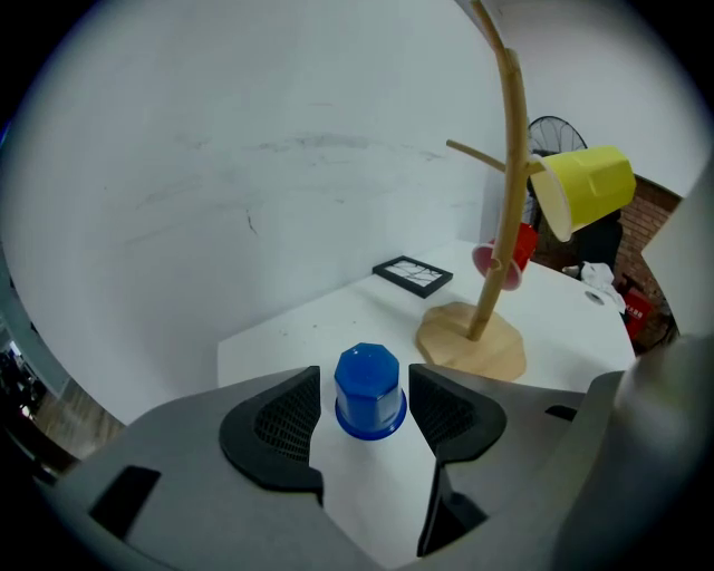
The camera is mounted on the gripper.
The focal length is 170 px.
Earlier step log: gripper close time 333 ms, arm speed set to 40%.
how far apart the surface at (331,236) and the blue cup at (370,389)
27.4cm.

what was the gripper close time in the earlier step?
The gripper close time was 333 ms.

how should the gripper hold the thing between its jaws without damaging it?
Close gently on opposite sides with low force, since it looks like thin plastic that could deform.

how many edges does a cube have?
12 edges

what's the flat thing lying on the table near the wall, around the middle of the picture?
It's a flat black-framed rectangle with a black and white line pattern inside.

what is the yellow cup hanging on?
The yellow cup is hanging on a branch of the wooden stand.

